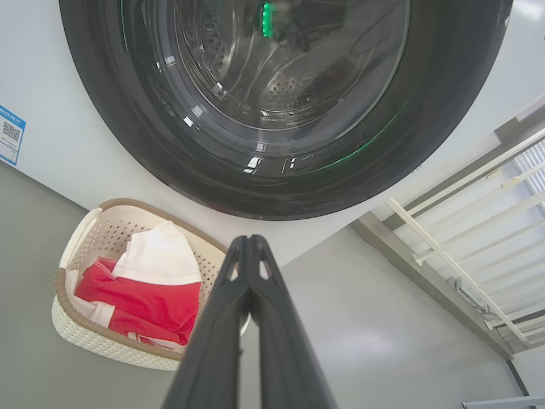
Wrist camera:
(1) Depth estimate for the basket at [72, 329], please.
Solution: 35.7 cm.
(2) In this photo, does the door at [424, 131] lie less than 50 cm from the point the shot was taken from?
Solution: Yes
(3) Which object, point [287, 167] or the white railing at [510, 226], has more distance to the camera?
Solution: The white railing at [510, 226].
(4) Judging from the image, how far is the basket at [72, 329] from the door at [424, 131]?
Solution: Best guess: 55.9 cm.
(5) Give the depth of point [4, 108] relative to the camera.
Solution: Point [4, 108] sits about 39.6 cm away.
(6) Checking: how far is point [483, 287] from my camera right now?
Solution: Approximately 192.4 cm.
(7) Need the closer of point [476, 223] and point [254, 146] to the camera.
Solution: That would be point [254, 146].
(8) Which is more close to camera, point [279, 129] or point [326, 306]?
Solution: Point [279, 129] sits closer.
